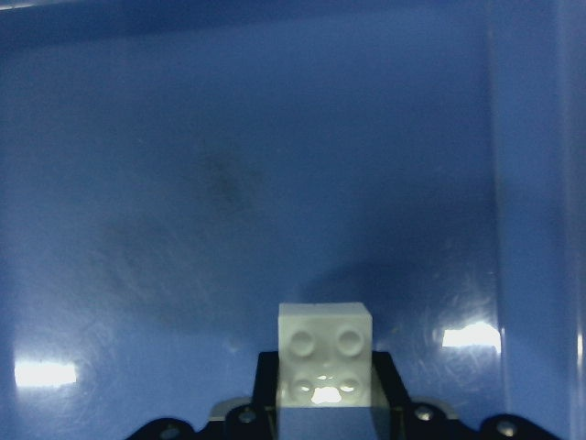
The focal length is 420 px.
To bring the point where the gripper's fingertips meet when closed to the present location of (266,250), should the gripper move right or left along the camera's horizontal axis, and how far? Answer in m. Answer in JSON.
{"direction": "left", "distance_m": 0.024}

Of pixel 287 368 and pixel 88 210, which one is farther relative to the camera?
pixel 88 210

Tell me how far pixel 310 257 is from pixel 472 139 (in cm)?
7.7

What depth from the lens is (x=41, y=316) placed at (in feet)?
0.58

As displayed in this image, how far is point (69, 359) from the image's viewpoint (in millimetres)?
177

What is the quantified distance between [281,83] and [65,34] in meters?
0.09

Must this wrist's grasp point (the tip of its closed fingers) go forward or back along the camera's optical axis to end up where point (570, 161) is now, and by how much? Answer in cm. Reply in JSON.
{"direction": "back", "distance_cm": 2.3}

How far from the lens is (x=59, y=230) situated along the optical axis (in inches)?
6.77

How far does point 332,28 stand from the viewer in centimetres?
16.1

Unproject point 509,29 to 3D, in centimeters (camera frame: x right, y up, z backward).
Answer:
(7.8, 7.0, -15.5)

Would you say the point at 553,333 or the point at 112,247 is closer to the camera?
the point at 553,333

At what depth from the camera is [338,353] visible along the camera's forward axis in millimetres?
148

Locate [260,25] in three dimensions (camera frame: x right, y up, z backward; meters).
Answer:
(-0.014, 0.074, -0.162)

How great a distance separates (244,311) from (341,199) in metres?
0.06

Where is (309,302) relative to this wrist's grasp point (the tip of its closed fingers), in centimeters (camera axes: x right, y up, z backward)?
(-0.7, 2.5, -0.9)

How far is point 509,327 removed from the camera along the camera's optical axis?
6.57 inches

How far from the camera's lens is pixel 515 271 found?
162mm

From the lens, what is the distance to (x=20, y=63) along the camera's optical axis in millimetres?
167

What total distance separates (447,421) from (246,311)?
8.7 cm

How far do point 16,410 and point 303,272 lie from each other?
0.448 feet

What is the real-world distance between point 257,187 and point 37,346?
0.375ft

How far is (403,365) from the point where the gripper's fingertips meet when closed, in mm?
33

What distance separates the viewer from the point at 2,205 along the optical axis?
17.2 cm

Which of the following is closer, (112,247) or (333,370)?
(333,370)

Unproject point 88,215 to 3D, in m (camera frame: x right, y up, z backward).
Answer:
(-0.084, 0.001, -0.171)
